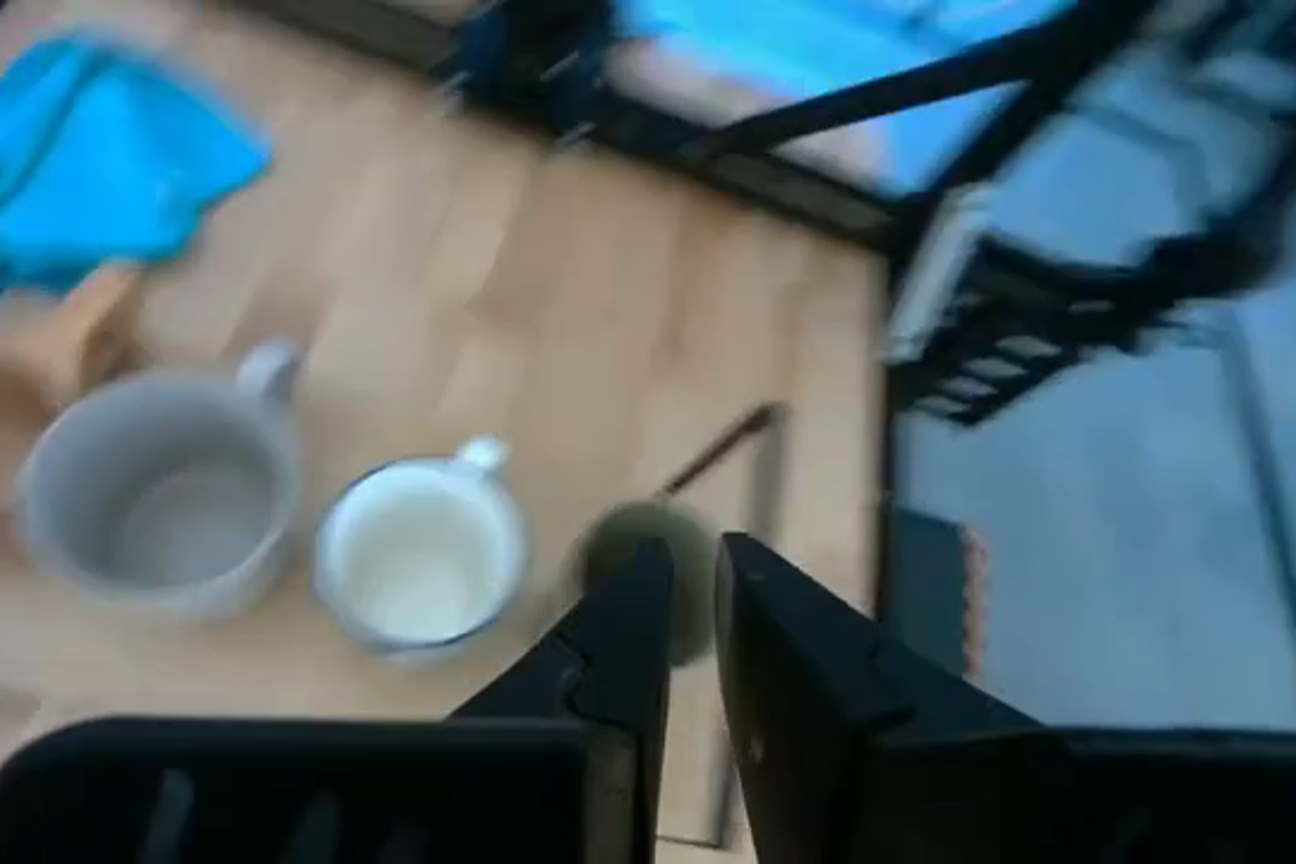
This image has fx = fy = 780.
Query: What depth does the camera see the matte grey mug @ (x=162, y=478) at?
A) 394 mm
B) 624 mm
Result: A
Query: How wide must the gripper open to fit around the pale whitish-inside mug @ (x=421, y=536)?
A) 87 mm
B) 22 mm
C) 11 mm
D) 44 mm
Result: A
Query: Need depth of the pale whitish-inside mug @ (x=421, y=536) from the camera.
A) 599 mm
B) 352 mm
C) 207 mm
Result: B
